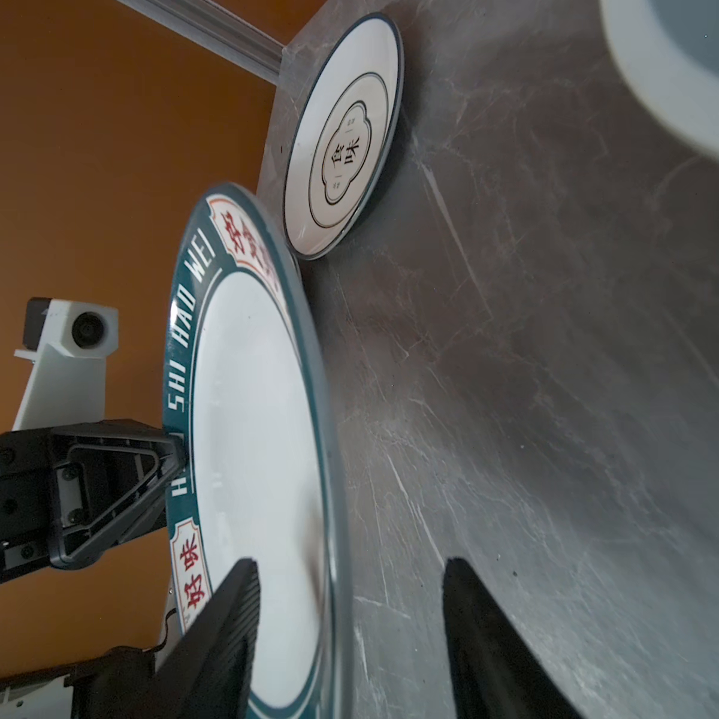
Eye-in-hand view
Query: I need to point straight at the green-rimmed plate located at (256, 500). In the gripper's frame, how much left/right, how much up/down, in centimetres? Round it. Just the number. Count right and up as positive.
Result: [-3, -2]
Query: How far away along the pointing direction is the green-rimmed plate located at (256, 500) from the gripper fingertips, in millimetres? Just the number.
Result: 45
